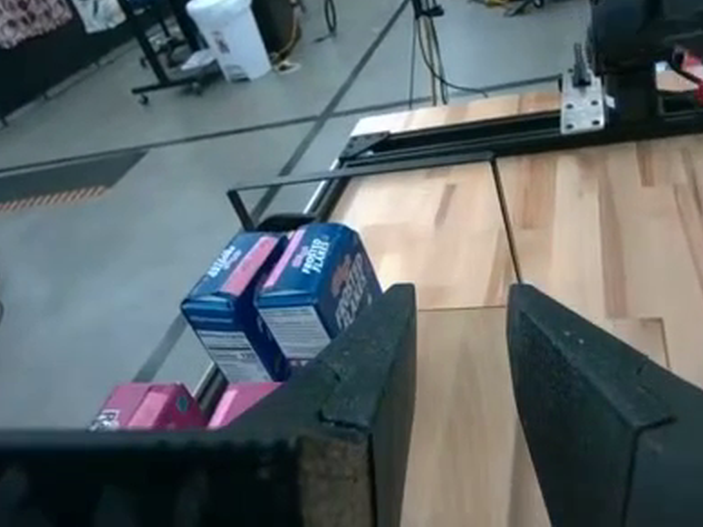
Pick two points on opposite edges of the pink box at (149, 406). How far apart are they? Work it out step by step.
True size ≈ 4.4 cm
Opposite edges: (104, 406), (198, 406)
Size in pixels = 198 - 104 = 94 px
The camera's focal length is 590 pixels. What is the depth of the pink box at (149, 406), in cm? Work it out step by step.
Distance from the camera = focal length * true size / size in pixels = 590 * 4.4 / 94 = 27.6 cm
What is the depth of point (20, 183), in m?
3.790
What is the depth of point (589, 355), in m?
0.076
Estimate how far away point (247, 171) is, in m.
3.071
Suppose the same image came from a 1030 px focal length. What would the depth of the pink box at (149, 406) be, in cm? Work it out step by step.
Distance from the camera = focal length * true size / size in pixels = 1030 * 4.4 / 94 = 48.2 cm
